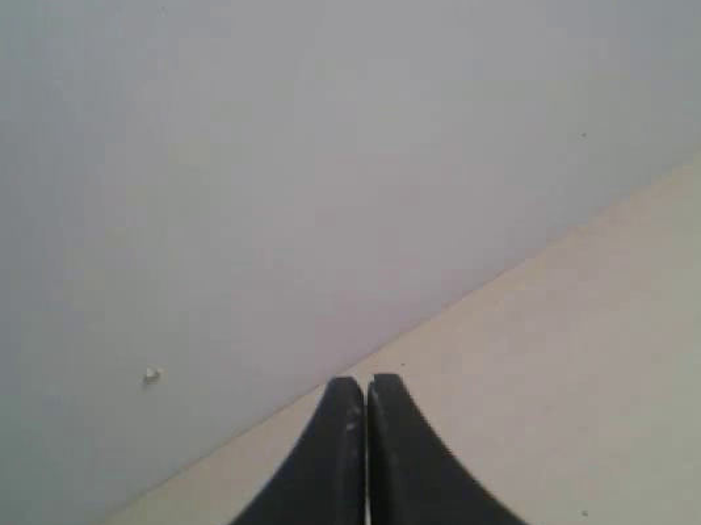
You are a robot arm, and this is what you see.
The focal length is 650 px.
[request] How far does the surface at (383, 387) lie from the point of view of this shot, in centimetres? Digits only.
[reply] 12.0
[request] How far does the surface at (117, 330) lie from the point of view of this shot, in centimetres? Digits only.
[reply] 75.0
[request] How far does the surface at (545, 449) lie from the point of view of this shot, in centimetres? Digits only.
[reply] 43.7
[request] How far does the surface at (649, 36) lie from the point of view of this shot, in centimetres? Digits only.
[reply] 57.4
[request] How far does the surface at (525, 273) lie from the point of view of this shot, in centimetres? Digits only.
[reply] 65.2
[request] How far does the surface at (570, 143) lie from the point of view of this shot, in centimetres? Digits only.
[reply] 62.0
